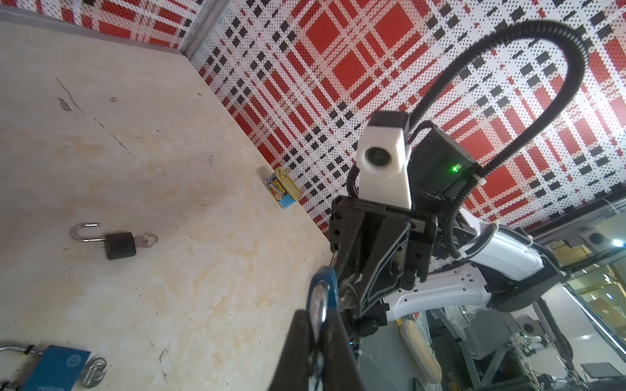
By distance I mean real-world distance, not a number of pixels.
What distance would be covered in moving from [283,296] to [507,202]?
25.55 inches

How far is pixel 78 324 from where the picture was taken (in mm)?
257

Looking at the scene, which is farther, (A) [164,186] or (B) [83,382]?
(A) [164,186]

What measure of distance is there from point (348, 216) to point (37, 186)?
0.374 m

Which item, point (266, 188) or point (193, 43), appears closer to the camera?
point (266, 188)

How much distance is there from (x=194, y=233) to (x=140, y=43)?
1.642 ft

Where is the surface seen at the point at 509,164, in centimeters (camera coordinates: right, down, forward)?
(52.2, -7.8, 61.5)

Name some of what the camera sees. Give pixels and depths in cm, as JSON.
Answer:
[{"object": "padlock", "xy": [323, 290], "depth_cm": 10.4}]

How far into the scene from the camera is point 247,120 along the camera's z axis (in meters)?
0.763

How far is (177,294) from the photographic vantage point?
34.4 centimetres

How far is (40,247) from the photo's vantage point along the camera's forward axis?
10.44 inches

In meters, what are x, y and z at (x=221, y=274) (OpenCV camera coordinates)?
(-0.159, 0.128, 0.413)

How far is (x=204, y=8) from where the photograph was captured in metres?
0.643

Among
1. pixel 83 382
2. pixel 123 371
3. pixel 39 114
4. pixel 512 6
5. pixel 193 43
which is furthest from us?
pixel 193 43

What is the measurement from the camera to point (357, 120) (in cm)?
67.5

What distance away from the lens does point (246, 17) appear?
65.5 centimetres

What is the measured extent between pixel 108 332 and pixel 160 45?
671mm

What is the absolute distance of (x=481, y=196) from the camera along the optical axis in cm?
66.2
